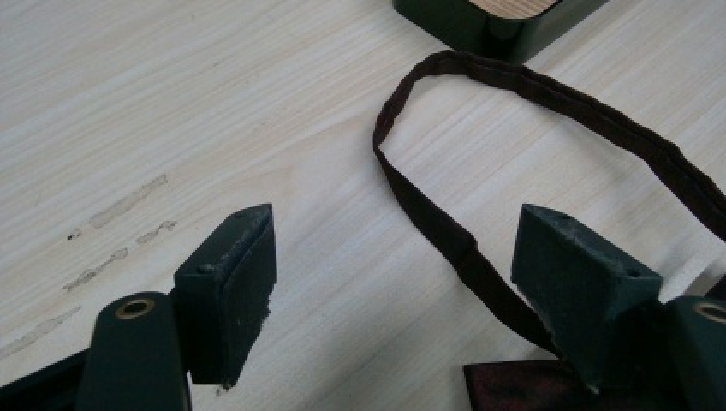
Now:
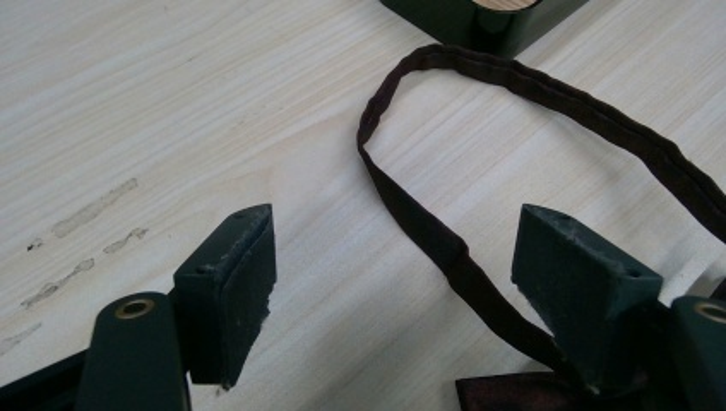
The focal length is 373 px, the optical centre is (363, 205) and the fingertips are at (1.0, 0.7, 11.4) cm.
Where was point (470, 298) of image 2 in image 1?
[478, 290]
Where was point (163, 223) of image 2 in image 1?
[191, 216]
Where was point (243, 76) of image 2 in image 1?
[266, 80]
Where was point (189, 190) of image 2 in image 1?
[214, 187]
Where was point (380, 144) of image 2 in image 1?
[395, 144]
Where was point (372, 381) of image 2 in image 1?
[385, 364]
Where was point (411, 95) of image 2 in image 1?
[425, 98]
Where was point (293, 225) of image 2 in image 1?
[311, 219]
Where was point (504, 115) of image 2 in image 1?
[513, 118]
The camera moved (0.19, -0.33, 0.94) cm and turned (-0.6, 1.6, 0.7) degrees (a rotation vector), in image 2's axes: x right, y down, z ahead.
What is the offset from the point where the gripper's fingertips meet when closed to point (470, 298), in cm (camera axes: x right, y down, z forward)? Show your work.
Match in image 1: (478, 290)
Lens distortion: small
With the camera's turn undone = (478, 290) rotated by (0.6, -1.6, -0.7) degrees = (467, 284)
Parallax in y = 284 - 298 = -14 px
Pixels from centre = 284 - 205 = 79 px
Depth = (focal length · move down - pixels from centre · move ahead) / parallax = (373 · (-0.33) - 79 · 0.94) / (-14) = (-123.09 - 74.26) / (-14) = -197.35 / (-14) = 14.1 cm
Right of the camera = (x - centre x) · depth / focal length = (470 - 363) · 14.1 / 373 = 4.0 cm
Down from the camera = (y - centre y) · depth / focal length = (298 - 205) · 14.1 / 373 = 3.5 cm
Offset = (right, down, depth) - fingertips = (4.0, 3.5, 14.1) - (1.0, 0.7, 11.4) = (3.0, 2.8, 2.7) cm
Between the fingers? no
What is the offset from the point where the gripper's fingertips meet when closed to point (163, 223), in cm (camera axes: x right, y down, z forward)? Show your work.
Match in image 1: (191, 216)
Lens distortion: small
With the camera's turn undone = (191, 216) rotated by (0.6, -1.6, -0.7) degrees = (178, 214)
Parallax in x = 178 - 163 = 15 px
Pixels from centre = 178 - 363 = -185 px
Depth = (focal length · move right - pixels from centre · move ahead) / parallax = (373 · 0.19 - (-185) · 0.94) / 15 = (70.87 - (-173.9)) / 15 = 244.77 / 15 = 16.3 cm
Right of the camera = (x - centre x) · depth / focal length = (163 - 363) · 16.3 / 373 = -8.7 cm
Down from the camera = (y - centre y) · depth / focal length = (223 - 205) · 16.3 / 373 = 0.8 cm
Offset = (right, down, depth) - fingertips = (-8.7, 0.8, 16.3) - (1.0, 0.7, 11.4) = (-9.7, 0.1, 4.9) cm
Between the fingers? no
